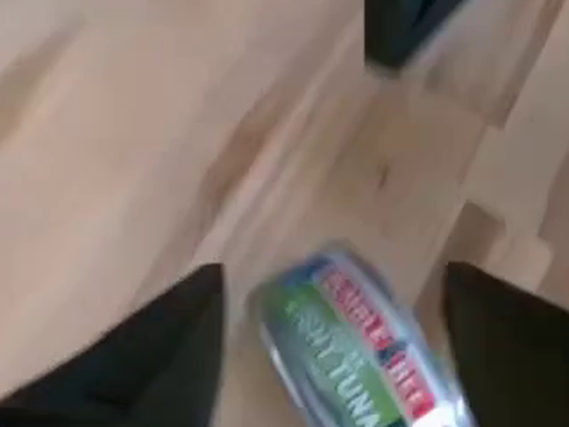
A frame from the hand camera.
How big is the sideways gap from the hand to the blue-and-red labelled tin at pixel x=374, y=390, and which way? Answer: 12 mm to the right
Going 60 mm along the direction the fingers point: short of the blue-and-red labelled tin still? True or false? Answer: False
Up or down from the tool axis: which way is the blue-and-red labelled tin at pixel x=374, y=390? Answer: Down
